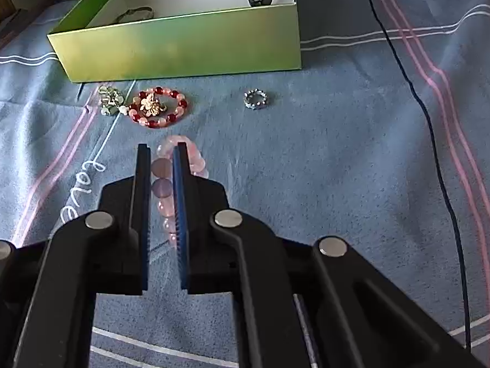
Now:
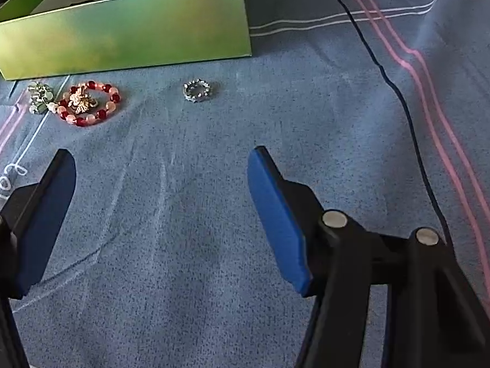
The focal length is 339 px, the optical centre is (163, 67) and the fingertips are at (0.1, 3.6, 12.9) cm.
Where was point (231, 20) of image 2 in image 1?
[285, 38]
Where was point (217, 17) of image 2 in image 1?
[272, 35]
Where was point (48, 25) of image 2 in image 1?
[117, 36]
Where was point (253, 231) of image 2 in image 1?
[304, 219]
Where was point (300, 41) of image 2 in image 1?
[342, 56]
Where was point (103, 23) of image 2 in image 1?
[168, 36]
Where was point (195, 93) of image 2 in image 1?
[254, 102]
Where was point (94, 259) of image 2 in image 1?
[173, 242]
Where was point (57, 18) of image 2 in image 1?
[125, 30]
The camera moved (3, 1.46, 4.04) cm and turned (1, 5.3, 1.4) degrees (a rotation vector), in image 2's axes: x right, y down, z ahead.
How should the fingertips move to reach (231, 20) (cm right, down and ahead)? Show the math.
In image 1: (285, 38)
Lens distortion: small
With the camera's turn undone = (285, 38) rotated by (-1, -5.3, -1.4) degrees = (250, 42)
Shift in y = 42 - 20 = 22 px
Pixels from centre = 42 - 67 = -25 px
Depth = (focal length * move down - pixels from centre * move ahead) / shift = (339 * 1.46 - (-25) * 4.04) / 22 = (494.94 - (-101)) / 22 = 595.94 / 22 = 27.1 cm
Right of the camera = (x - centre x) * depth / focal length = (231 - 163) * 27.1 / 339 = 5.4 cm
Down from the camera = (y - centre y) * depth / focal length = (20 - 67) * 27.1 / 339 = -3.8 cm
From the fingertips = (right, down, depth) - fingertips = (5.4, -3.8, 27.1) - (0.1, 3.6, 12.9) = (5.3, -7.4, 14.2) cm
Would the fingertips close on that exact spot? no
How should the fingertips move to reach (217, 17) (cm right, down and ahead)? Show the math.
In image 1: (272, 35)
Lens distortion: small
With the camera's turn undone = (272, 35) rotated by (-1, -5.3, -1.4) degrees = (237, 39)
Shift in y = 39 - 17 = 22 px
Pixels from centre = 39 - 67 = -28 px
Depth = (focal length * move down - pixels from centre * move ahead) / shift = (339 * 1.46 - (-28) * 4.04) / 22 = (494.94 - (-113.12)) / 22 = 608.06 / 22 = 27.6 cm
Right of the camera: about 4.5 cm
Down from the camera: about -4.2 cm
From the fingertips = (right, down, depth) - fingertips = (4.5, -4.2, 27.6) - (0.1, 3.6, 12.9) = (4.4, -7.8, 14.7) cm
Would the fingertips close on that exact spot? no
